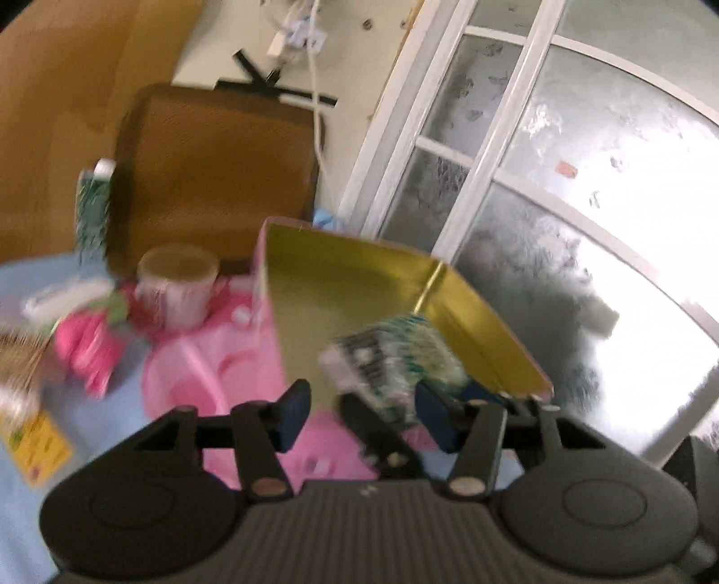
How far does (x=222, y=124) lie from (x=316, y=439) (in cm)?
43.8

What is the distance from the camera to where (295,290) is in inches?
15.81

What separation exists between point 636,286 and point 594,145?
0.207 meters

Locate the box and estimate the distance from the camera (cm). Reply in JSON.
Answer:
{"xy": [360, 288], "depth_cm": 47.1}

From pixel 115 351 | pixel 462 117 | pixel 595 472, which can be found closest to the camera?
pixel 595 472

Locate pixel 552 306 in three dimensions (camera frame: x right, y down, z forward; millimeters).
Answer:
(273, -1, 441)

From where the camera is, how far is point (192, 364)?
25.7cm

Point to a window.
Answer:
(562,202)

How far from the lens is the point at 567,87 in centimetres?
35.3

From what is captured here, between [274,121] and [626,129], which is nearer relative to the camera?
[626,129]

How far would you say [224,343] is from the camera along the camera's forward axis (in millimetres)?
294

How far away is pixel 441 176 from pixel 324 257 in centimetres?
28.4

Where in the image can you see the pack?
[396,360]

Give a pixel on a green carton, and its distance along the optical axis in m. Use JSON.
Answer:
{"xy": [92, 211], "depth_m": 0.296}

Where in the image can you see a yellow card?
(36, 445)

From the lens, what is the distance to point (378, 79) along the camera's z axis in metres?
0.541

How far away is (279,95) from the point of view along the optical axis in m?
0.441

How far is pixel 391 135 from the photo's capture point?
1.984ft

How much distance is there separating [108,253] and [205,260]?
185 millimetres

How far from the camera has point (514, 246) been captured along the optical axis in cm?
47.2

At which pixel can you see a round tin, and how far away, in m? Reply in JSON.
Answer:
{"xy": [178, 288], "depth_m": 0.264}

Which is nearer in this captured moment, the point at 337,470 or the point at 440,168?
the point at 337,470

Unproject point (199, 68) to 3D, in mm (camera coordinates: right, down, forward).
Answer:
(-239, -336, 334)
